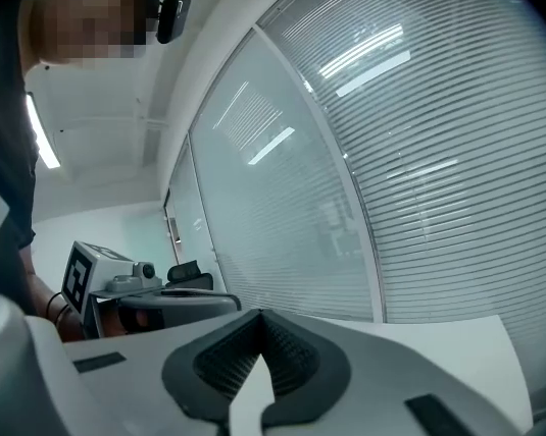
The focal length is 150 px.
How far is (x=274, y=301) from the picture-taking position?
0.762 metres

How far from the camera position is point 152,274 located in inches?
5.84

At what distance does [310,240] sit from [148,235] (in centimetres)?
292.6

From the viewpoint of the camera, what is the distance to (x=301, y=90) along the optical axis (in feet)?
1.642

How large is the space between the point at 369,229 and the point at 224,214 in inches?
32.80

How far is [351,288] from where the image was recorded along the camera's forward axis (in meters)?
0.483

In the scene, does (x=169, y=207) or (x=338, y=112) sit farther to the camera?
(x=169, y=207)

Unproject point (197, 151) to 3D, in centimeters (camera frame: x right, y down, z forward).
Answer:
(-63.3, -57.9, 118.6)

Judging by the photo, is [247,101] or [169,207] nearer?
[247,101]

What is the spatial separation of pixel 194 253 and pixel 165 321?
1644 millimetres

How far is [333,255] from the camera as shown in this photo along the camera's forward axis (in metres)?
0.524

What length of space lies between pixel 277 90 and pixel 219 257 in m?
1.103

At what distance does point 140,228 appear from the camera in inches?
87.45

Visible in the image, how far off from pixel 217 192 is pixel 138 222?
7.845ft

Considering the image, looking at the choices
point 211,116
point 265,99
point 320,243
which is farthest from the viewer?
point 211,116

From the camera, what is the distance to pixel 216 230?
1092mm

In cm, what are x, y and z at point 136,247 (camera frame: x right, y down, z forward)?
(-235.7, 46.3, 208.2)

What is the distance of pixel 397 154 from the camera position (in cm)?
35.7

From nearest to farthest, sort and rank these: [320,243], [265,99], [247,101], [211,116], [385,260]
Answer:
[385,260] → [320,243] → [265,99] → [247,101] → [211,116]

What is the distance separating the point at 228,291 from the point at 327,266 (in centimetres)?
91.1

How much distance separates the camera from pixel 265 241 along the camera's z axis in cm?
75.0

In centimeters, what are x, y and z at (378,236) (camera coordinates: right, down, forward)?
(32.3, 5.3, 42.5)

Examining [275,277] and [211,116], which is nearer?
[275,277]
